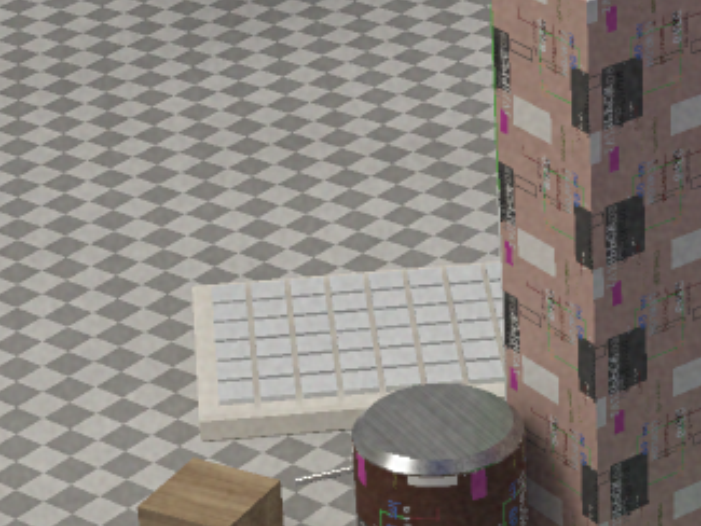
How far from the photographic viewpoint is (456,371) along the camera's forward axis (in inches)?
58.52

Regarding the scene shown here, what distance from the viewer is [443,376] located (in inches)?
58.41

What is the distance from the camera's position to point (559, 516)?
125.9 cm

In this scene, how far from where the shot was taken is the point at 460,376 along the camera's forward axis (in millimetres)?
1483

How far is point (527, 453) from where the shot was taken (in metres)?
1.26
